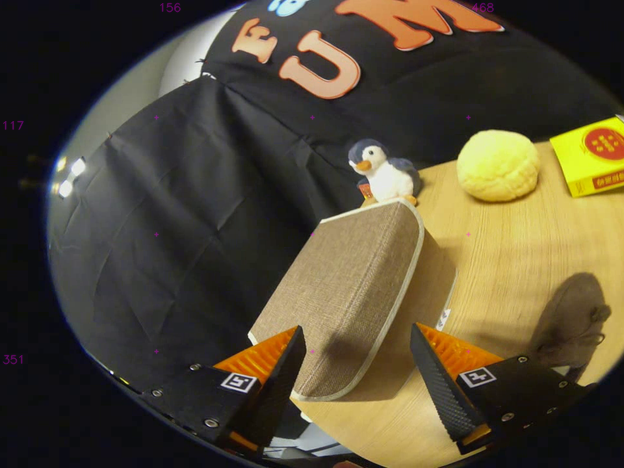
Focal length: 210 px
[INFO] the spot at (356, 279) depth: 18.7 centimeters
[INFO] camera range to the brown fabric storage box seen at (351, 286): 18.5 centimeters
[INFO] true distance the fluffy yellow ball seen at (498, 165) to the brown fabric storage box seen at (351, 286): 30.4 centimeters
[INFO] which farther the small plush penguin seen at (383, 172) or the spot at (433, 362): the small plush penguin seen at (383, 172)
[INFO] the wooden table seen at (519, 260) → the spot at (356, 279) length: 24.3 centimeters
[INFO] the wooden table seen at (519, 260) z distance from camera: 18.8 centimeters
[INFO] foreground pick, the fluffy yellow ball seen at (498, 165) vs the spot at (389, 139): the fluffy yellow ball seen at (498, 165)
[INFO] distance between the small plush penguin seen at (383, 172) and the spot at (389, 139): 31.0 centimeters
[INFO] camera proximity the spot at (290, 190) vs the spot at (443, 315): the spot at (443, 315)
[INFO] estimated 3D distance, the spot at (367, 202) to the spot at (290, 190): 40.2 centimeters
